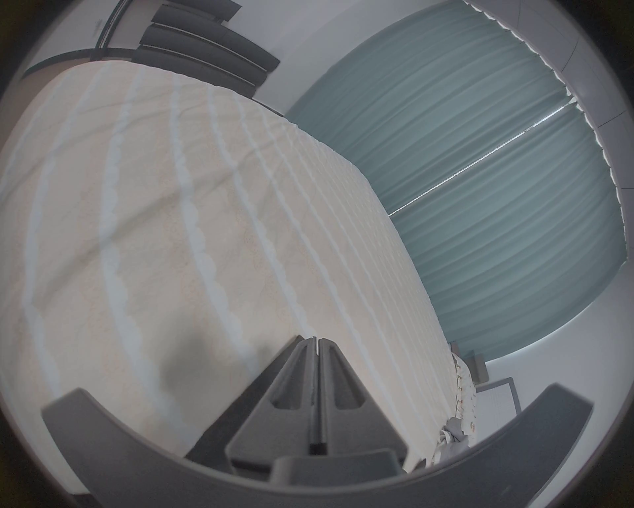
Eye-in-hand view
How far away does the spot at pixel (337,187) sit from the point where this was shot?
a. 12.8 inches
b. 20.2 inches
b
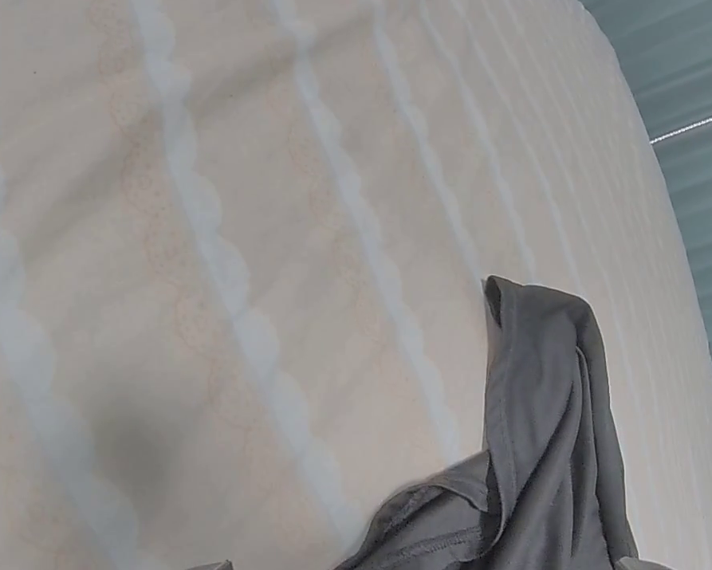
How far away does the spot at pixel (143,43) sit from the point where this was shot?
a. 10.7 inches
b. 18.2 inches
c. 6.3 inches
c
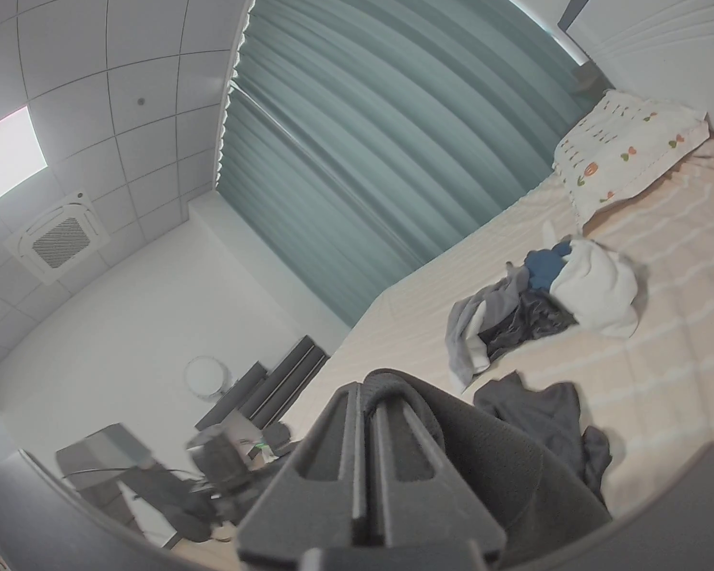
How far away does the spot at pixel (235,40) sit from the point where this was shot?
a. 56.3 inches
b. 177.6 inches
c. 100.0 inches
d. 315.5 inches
a
